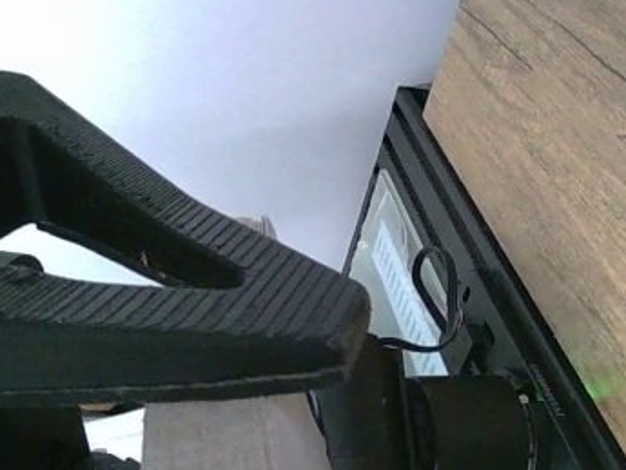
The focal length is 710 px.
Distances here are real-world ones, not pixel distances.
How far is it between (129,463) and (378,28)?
0.44 meters

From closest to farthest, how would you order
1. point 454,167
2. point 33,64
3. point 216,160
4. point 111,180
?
point 111,180 → point 454,167 → point 33,64 → point 216,160

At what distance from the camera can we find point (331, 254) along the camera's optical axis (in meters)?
0.68

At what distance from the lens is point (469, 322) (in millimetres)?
412

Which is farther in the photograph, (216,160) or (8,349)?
(216,160)

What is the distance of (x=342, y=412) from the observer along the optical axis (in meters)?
0.29

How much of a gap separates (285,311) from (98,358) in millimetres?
21

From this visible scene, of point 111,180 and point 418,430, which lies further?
point 418,430

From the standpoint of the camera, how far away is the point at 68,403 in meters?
0.08

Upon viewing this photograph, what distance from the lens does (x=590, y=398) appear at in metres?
0.32

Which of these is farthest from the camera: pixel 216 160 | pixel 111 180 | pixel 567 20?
pixel 216 160

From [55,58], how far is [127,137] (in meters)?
0.08

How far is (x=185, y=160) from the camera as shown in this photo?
1.896ft

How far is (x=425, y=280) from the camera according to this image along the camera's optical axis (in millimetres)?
487

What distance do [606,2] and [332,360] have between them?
303 mm

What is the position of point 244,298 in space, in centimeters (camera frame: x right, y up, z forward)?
(-0.8, -0.7, 8.2)

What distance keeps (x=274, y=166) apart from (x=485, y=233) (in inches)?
8.99

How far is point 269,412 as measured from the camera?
0.246 feet

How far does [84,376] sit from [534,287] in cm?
32.2

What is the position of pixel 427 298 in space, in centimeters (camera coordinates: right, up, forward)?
(6.9, -3.8, 41.9)

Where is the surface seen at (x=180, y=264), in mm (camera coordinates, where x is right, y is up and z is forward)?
(-18, -4, 96)

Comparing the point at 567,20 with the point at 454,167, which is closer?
the point at 567,20

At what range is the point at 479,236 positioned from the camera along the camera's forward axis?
0.42m
